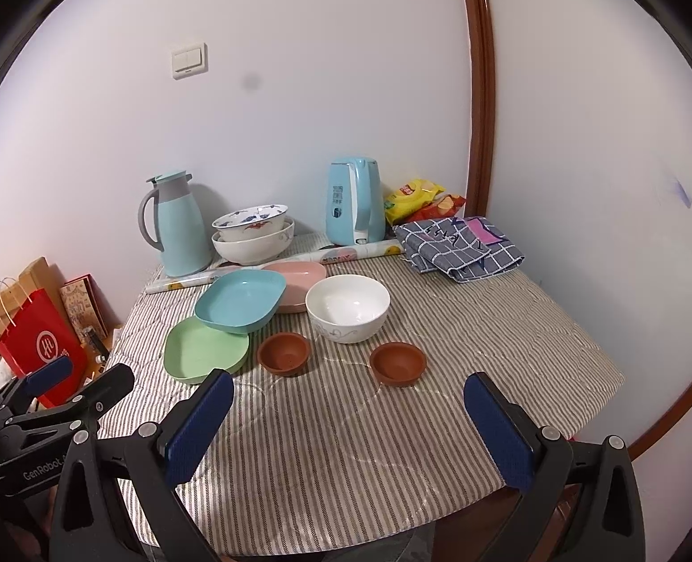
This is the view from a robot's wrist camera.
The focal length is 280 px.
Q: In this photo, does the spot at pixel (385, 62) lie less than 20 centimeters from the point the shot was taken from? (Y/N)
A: N
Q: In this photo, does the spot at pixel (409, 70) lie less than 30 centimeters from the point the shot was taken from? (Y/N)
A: N
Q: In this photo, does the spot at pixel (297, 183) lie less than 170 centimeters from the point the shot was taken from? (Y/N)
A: Y
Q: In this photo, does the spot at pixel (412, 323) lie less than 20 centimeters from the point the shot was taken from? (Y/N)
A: N
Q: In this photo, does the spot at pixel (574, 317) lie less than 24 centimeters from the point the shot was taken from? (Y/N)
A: N
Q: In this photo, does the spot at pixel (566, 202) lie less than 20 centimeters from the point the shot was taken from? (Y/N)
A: N
